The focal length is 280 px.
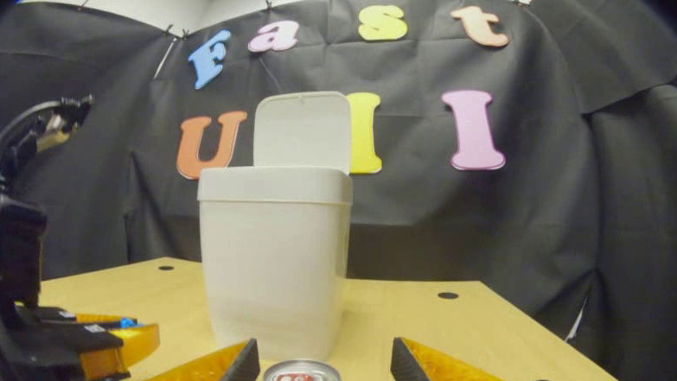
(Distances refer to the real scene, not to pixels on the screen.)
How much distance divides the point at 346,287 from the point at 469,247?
0.392 meters

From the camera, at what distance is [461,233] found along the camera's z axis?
751 mm

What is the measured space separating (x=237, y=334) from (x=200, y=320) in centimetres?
15.6

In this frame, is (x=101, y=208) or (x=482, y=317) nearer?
(x=482, y=317)

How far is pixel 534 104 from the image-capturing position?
70.5 cm

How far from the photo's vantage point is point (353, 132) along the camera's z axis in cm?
87.5

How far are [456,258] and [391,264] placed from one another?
0.201 m

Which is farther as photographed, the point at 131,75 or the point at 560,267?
the point at 131,75

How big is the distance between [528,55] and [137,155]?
5.626 ft

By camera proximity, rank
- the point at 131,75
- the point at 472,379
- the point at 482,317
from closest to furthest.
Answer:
the point at 472,379
the point at 482,317
the point at 131,75

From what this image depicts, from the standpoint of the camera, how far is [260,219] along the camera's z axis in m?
0.316

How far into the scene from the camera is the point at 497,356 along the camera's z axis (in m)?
0.290

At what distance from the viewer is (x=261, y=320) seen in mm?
313

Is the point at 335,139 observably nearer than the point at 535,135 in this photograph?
Yes

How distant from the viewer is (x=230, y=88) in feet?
3.363

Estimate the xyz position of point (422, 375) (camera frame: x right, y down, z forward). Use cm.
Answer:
(3.8, 9.0, 9.1)

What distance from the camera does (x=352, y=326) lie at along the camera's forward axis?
450 millimetres

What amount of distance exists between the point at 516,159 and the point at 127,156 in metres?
1.586

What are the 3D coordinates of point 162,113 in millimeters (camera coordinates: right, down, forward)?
(-839, -454, 1089)

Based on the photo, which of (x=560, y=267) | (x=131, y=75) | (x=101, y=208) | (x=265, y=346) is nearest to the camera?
(x=265, y=346)

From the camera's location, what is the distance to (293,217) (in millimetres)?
317

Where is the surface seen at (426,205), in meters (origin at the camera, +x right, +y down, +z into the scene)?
(0.259, 0.044, 0.779)

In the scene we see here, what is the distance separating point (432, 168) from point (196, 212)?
2.808ft
